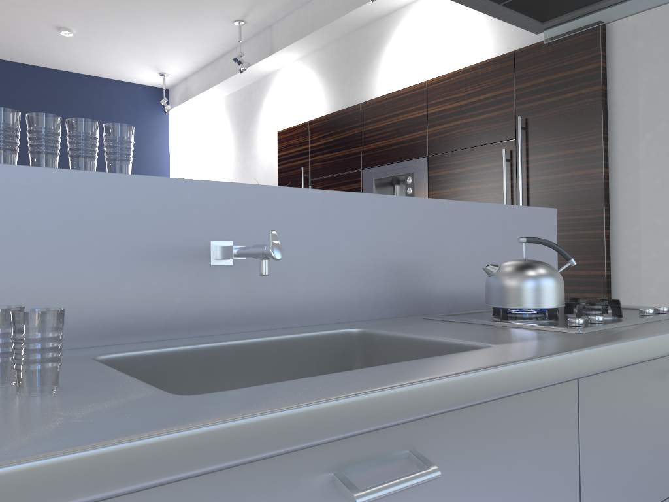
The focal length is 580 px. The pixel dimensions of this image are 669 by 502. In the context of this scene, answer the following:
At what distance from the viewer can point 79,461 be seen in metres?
0.58

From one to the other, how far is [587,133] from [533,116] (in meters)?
0.41

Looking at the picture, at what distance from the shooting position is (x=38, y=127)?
4.08 feet

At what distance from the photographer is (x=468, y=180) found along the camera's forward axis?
4.23 metres

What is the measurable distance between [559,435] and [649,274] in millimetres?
2535

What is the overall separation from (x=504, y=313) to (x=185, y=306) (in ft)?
2.86

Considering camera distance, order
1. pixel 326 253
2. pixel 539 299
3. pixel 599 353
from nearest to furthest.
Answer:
pixel 599 353 < pixel 539 299 < pixel 326 253

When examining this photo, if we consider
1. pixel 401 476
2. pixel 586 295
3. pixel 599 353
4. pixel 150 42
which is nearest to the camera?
pixel 401 476

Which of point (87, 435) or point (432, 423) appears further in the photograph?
point (432, 423)

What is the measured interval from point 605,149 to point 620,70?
46 centimetres

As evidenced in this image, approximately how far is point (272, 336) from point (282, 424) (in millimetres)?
727

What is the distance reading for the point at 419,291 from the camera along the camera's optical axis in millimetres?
1920

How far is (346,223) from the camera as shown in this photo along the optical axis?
1734 mm

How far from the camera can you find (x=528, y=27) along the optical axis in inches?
92.8

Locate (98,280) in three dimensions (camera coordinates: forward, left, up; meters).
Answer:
(1.29, 0.53, -0.06)

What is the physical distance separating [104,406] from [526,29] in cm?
225

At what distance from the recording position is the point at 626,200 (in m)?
3.39

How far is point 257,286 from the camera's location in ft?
5.06

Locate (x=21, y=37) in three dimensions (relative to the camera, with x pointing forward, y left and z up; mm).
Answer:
(6153, 3327, 2265)

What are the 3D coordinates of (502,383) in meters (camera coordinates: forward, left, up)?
(1.00, -0.29, -0.23)

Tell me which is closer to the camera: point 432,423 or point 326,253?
point 432,423

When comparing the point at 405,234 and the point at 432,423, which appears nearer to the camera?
the point at 432,423

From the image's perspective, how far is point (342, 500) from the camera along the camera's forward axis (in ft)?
2.66
